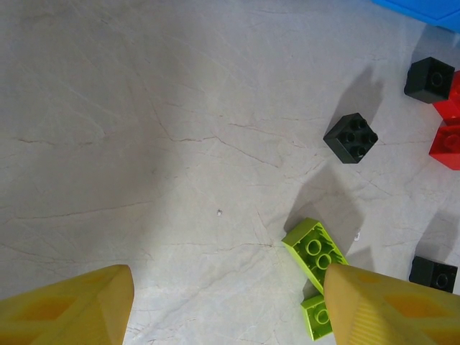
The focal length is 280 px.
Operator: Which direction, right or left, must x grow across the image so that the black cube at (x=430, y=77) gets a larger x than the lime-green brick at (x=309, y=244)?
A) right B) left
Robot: A
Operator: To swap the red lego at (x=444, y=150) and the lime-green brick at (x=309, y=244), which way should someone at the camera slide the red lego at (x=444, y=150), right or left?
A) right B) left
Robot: B
